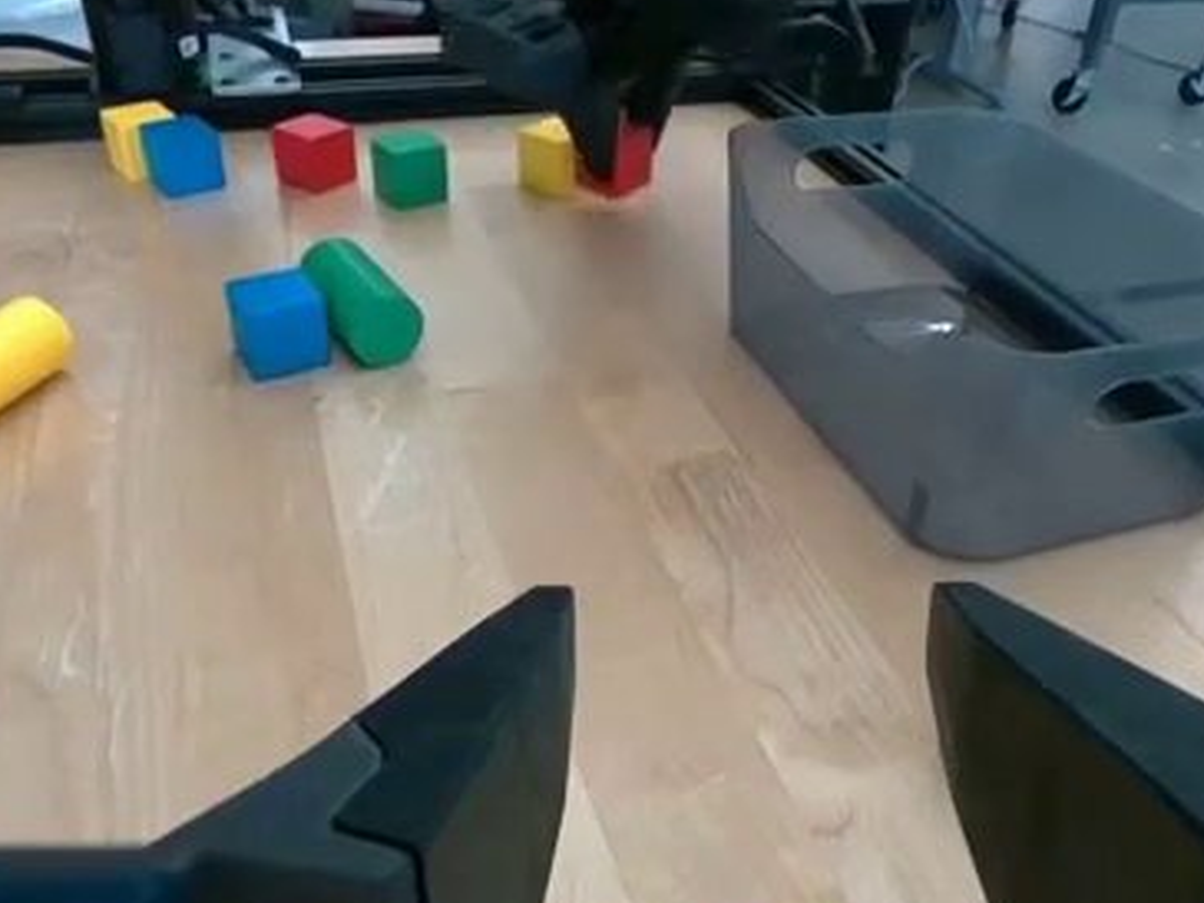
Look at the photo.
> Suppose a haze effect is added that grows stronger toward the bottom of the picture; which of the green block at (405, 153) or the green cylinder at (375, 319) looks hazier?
the green cylinder
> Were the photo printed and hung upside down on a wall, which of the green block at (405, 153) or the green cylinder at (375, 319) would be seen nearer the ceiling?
the green cylinder
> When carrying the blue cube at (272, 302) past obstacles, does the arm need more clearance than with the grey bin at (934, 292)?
no
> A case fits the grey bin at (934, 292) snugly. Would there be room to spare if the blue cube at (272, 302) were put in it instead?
yes
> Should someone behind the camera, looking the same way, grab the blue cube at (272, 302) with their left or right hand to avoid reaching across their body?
left
